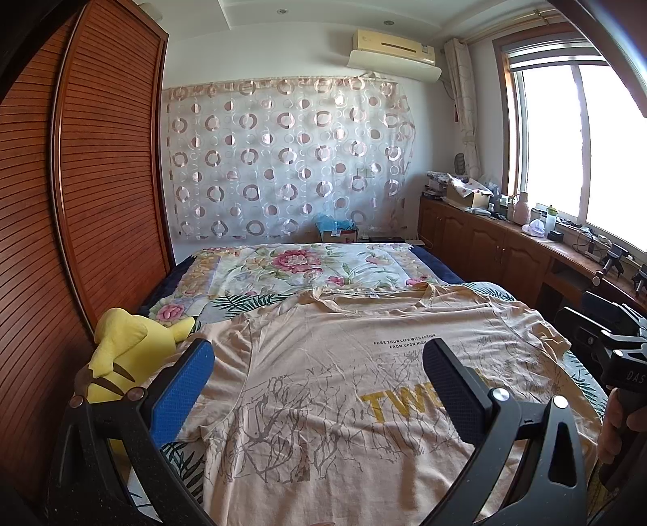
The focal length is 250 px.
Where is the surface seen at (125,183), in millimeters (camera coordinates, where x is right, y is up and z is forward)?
(-783, 359, 753)

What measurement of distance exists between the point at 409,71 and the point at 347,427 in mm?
2444

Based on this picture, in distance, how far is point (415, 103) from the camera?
177.1 cm

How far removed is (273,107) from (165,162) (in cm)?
104.5

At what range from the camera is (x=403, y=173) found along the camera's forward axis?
2019mm

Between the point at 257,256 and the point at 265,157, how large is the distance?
101.1cm

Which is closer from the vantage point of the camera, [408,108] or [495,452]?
[495,452]

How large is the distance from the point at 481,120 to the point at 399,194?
3.539 feet

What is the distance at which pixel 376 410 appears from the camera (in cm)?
24.2

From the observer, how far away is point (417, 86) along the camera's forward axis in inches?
66.86

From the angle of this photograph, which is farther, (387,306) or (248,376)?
(387,306)

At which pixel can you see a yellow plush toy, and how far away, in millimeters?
(121,348), 393 millimeters

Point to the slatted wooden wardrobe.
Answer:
(101, 162)

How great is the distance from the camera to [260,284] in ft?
3.456

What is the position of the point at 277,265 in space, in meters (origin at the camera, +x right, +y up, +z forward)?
(-0.199, 0.033, 1.242)

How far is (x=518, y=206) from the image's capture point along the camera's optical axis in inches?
49.90

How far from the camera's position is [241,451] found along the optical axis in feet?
0.629

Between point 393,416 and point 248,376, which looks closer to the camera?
point 393,416

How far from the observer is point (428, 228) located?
2.082m
